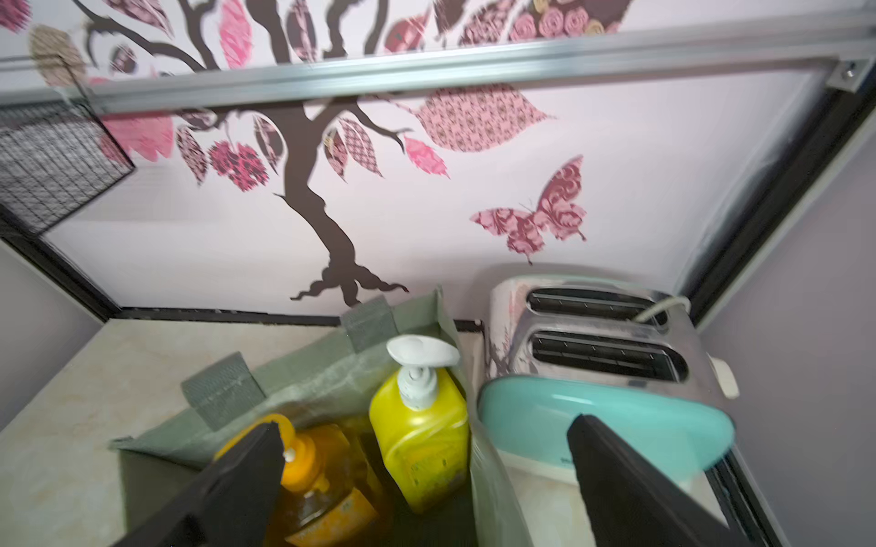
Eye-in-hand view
**Shifting the gripper to the camera's right: is that moving closer to the orange pump bottle @ (322,477)?
A) yes
B) no**
B

**Turning the photo upside down by flipping it top to bottom, on which side would the grey-green shopping bag @ (304,379) appear, left or right?
A) right
B) left**
B

